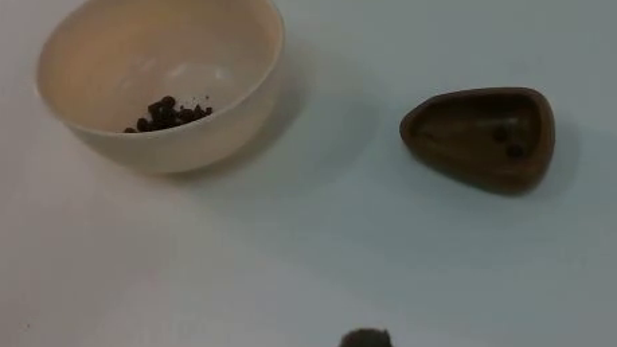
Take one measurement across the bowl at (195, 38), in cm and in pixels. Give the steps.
Physical size ≈ 14.0 cm
Opposite edges: (36, 72), (281, 72)
Size in pixels = 281 - 36 = 245 px
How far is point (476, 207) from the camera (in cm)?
48.3
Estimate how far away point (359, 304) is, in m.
0.444
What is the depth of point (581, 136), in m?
0.516
